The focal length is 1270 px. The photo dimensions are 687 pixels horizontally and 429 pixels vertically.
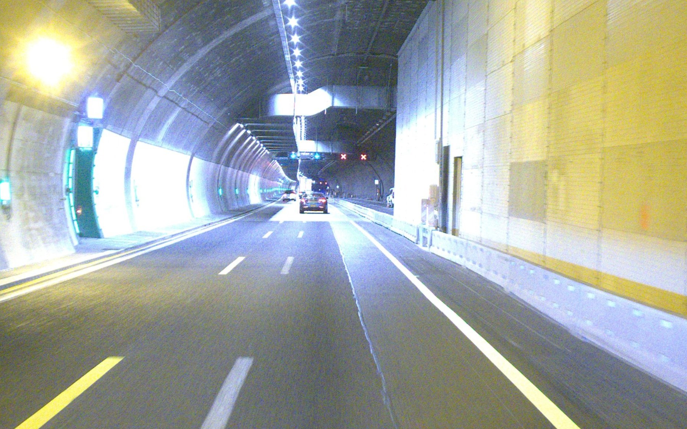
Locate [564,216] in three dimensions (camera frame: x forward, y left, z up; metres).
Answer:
(19.65, -3.41, -0.03)

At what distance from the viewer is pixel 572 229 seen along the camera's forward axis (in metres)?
19.0

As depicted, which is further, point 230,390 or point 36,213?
point 36,213

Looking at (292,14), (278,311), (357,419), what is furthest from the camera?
(292,14)

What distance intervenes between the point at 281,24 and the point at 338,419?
121 ft

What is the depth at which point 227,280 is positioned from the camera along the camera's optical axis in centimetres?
2140

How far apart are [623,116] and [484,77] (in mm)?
15209

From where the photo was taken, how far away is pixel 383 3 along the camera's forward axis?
4444 cm

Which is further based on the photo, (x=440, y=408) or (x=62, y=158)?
(x=62, y=158)

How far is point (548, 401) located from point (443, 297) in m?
9.20

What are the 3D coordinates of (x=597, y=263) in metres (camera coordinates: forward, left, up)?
(17.04, -3.40, -0.65)

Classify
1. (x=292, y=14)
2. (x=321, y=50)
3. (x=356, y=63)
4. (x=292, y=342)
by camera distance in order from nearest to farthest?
(x=292, y=342), (x=292, y=14), (x=321, y=50), (x=356, y=63)

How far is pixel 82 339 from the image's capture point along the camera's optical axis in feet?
42.4

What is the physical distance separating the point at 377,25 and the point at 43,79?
92.3 feet

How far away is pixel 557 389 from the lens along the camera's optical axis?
990cm

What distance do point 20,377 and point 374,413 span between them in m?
3.30

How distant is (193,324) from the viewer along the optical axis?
14545mm

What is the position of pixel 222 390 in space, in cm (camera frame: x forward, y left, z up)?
(979, 93, -134)

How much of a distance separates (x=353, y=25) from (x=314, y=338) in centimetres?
3756

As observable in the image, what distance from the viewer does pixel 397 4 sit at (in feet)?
144

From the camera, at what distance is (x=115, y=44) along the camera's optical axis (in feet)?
89.2

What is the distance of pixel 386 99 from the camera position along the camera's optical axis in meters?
66.4

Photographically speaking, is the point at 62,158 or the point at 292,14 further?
the point at 292,14
